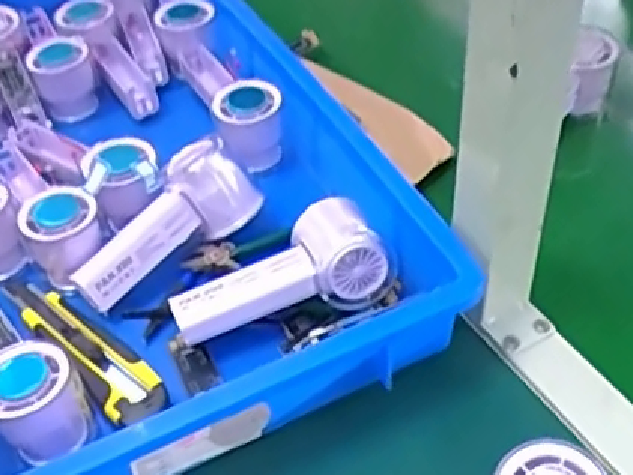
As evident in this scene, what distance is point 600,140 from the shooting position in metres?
0.765

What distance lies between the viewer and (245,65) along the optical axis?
75.8 centimetres

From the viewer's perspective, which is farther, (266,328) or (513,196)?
(266,328)

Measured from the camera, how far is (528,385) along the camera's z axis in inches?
21.00

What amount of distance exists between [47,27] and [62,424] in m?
0.493

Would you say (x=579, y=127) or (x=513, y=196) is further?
(x=579, y=127)

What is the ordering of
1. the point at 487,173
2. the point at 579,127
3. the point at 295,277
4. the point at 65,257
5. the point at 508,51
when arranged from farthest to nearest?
the point at 579,127 → the point at 65,257 → the point at 295,277 → the point at 487,173 → the point at 508,51

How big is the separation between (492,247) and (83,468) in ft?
0.885

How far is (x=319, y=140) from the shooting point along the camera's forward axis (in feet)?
2.332

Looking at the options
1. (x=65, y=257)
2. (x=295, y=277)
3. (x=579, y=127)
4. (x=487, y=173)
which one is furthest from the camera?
(x=579, y=127)

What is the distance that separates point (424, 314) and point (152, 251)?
21.1cm

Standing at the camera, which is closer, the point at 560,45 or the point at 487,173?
the point at 560,45

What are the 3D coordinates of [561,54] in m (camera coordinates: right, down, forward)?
(0.123, -0.092, 0.428)

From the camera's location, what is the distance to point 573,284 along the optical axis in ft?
2.284

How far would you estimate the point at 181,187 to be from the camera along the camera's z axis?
0.601 metres

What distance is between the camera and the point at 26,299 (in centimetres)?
60.5

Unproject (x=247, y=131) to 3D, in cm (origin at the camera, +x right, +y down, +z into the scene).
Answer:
(-5.5, -8.5, 67.4)

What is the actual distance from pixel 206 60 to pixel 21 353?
1.223 ft

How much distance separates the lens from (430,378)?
0.542 meters

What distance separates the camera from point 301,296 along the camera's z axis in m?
0.557

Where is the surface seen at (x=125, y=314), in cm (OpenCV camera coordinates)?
(-13.4, 5.4, 58.9)

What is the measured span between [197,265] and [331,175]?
0.549 feet

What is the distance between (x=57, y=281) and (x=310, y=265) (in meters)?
0.200
